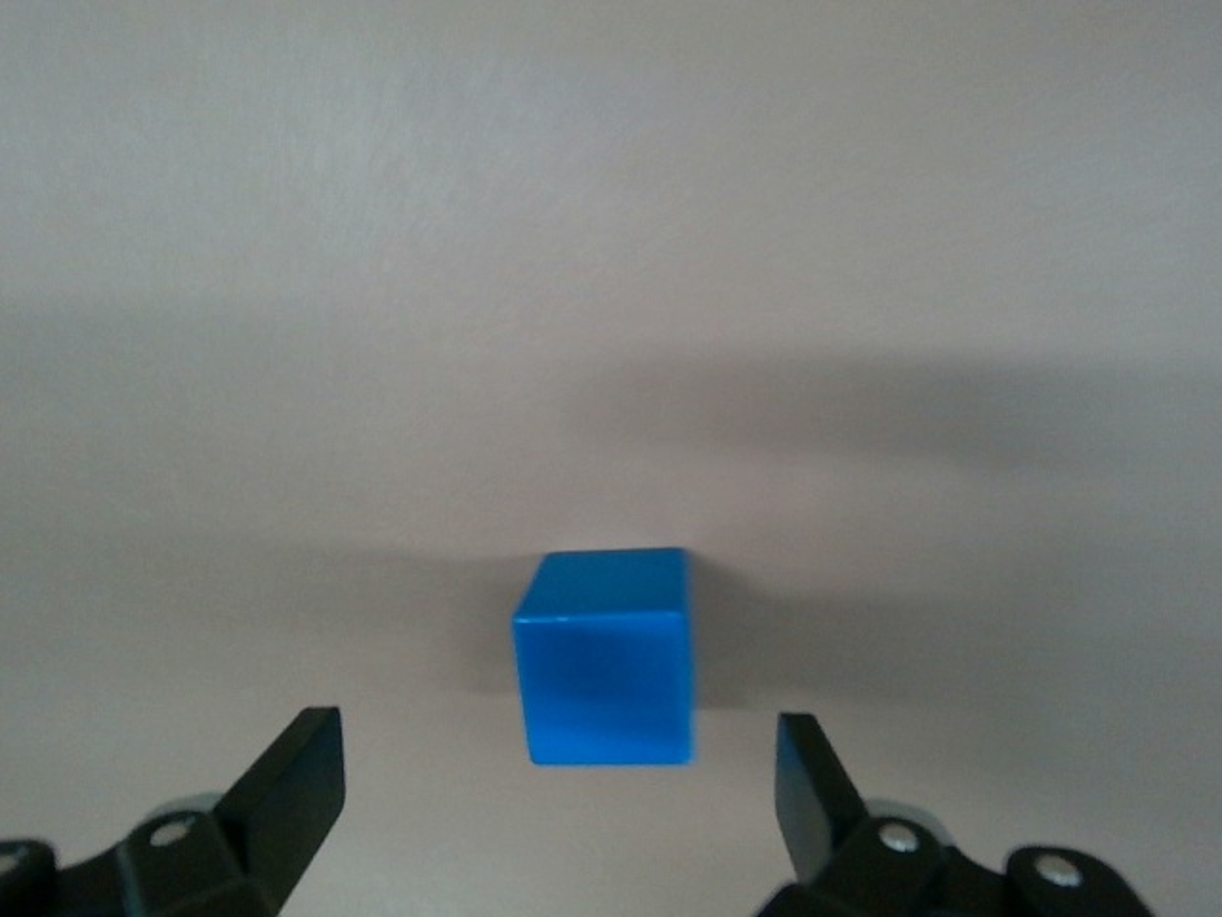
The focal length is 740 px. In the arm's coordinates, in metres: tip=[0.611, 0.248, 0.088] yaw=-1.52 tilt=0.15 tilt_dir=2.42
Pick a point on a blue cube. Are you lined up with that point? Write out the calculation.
Blue cube: at (604, 654)
Where the gripper would land: (592, 637)
Error right in the picture ≈ 0.003 m
Error up in the picture ≈ -0.005 m
Picture right, in the arm's axes = (cos(yaw), sin(yaw)) = (cos(-1.52), sin(-1.52)) = (0.051, -0.999)
Picture up, in the arm's axes = (-sin(yaw), cos(yaw)) = (0.999, 0.051)
Move = error right × picture right + error up × picture up = 0.003 × (0.051, -0.999) + (-0.005) × (0.999, 0.051) = (-0.005, -0.003) m
Goal = tip + move = (0.611, 0.248) + (-0.005, -0.003) = (0.606, 0.245) m
Distance to move = √((-0.005)² + (-0.003)²) = 0.006 m
Lined up (within 0.02 m)? 0.006 < 0.02, so yes
